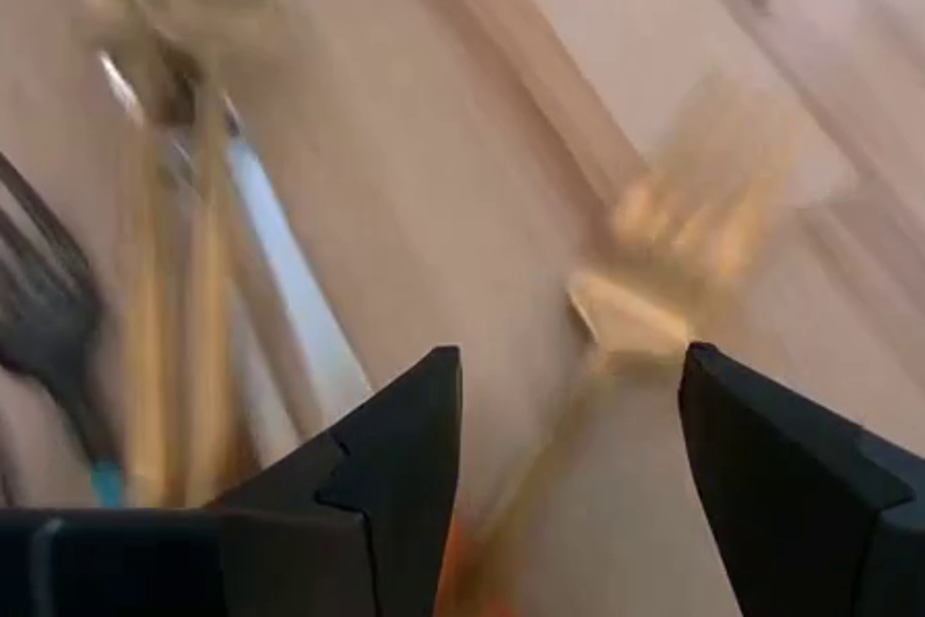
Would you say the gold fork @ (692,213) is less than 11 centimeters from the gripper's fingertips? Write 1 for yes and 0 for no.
1

